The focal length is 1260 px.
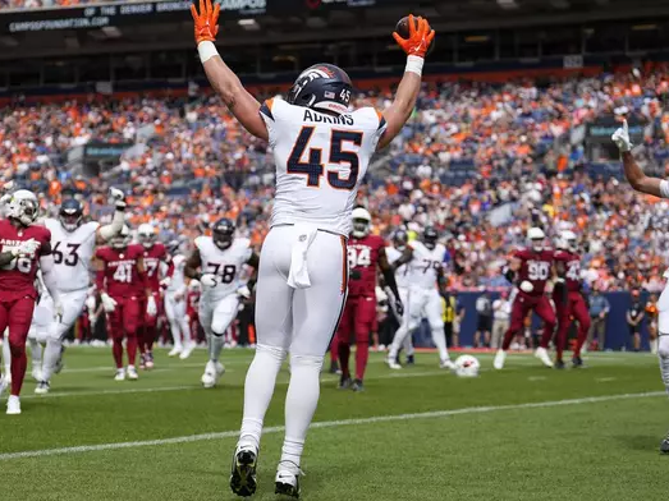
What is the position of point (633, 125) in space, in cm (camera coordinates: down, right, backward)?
(-317, 760, -3191)

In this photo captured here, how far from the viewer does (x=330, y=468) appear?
7021 millimetres

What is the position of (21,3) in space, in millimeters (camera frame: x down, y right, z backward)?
(-8134, -10297, -41723)

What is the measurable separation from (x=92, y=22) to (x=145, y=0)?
2047 millimetres

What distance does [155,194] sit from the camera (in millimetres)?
36678

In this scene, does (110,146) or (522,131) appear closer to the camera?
(522,131)

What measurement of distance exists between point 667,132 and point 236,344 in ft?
39.2

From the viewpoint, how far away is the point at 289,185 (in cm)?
604

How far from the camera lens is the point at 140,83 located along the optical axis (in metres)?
43.6

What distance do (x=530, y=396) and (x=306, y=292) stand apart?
24.0ft

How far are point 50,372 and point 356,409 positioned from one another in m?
3.84

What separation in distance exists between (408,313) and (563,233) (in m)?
2.69

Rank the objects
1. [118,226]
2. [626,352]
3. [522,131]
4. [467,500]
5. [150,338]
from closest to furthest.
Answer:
[467,500] → [118,226] → [150,338] → [626,352] → [522,131]

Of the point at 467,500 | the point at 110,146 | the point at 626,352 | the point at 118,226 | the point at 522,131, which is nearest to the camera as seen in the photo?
the point at 467,500

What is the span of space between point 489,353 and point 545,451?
1686 cm

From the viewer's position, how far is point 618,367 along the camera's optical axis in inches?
738

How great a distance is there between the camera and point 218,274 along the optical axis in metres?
14.5

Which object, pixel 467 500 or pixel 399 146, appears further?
pixel 399 146

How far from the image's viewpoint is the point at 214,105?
40.5 meters

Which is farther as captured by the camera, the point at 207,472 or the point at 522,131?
the point at 522,131

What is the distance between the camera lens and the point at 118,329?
15.7 meters

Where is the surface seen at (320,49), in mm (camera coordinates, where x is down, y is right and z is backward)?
(-6581, -459, -41268)

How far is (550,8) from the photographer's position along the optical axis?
37.1 metres
